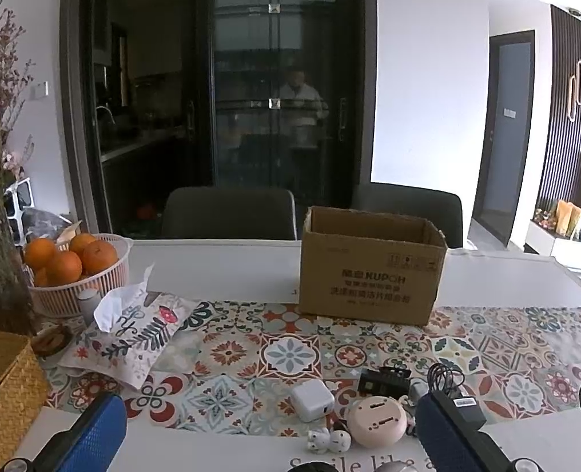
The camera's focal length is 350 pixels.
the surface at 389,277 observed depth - 0.542 m.
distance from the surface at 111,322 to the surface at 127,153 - 2.233 m.
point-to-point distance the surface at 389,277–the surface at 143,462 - 0.441 m.
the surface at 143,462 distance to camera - 0.312 m.
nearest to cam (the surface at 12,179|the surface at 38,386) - The surface at 38,386.
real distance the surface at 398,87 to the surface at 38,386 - 1.708 m.
